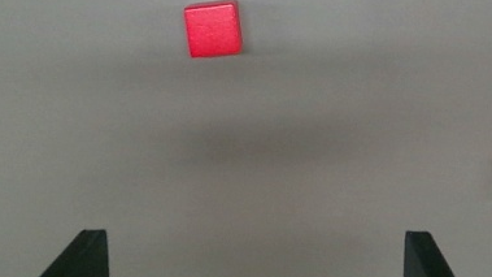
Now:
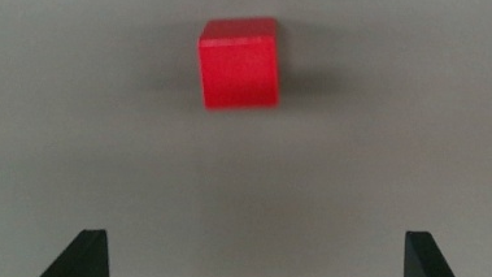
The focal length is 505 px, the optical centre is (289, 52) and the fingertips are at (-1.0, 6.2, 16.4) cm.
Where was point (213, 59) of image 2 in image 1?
[195, 20]
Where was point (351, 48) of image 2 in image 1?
[293, 18]
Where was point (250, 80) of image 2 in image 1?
[222, 34]
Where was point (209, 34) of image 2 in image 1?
[190, 7]
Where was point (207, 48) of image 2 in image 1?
[189, 13]
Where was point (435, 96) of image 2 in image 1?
[357, 51]
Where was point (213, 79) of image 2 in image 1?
[195, 35]
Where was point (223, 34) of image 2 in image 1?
[200, 6]
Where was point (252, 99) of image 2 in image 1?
[224, 48]
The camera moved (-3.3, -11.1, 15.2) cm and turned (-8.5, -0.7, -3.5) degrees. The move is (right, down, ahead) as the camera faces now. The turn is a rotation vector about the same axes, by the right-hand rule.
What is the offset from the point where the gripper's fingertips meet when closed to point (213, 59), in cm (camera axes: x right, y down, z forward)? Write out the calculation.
In image 1: (195, 20)
Lens distortion: small
Corrected for the turn = (195, 20) rotated by (8.5, 0.7, 3.5) degrees = (204, -62)
Disparity in y = -62 - 59 = -121 px
Pixels from centre = -62 - 52 = -114 px
Depth = (focal length · move down - pixels from centre · move ahead) / disparity = (505 · (-11.1) - (-114) · 15.2) / (-121) = (-5605.5 - (-1732.8)) / (-121) = -3872.7 / (-121) = 32.0 cm
Right of the camera = (x - centre x) · depth / focal length = (213 - 289) · 32.0 / 505 = -4.8 cm
Down from the camera = (y - centre y) · depth / focal length = (59 - 52) · 32.0 / 505 = 0.4 cm
From the fingertips = (right, down, depth) - fingertips = (-4.8, 0.4, 32.0) - (-1.0, 6.2, 16.4) = (-3.8, -5.8, 15.6) cm
Between the fingers? no
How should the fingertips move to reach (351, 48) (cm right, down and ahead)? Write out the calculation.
In image 1: (293, 18)
Lens distortion: small
Corrected for the turn = (293, 18) rotated by (8.5, 0.7, 3.5) degrees = (304, -58)
Disparity in y = -58 - 48 = -106 px
Pixels from centre = -58 - 52 = -110 px
Depth = (focal length · move down - pixels from centre · move ahead) / disparity = (505 · (-11.1) - (-110) · 15.2) / (-106) = (-5605.5 - (-1672)) / (-106) = -3933.5 / (-106) = 37.1 cm
Right of the camera = (x - centre x) · depth / focal length = (351 - 289) · 37.1 / 505 = 4.6 cm
Down from the camera = (y - centre y) · depth / focal length = (48 - 52) · 37.1 / 505 = -0.3 cm
From the fingertips = (right, down, depth) - fingertips = (4.6, -0.3, 37.1) - (-1.0, 6.2, 16.4) = (5.6, -6.5, 20.7) cm
Between the fingers? no
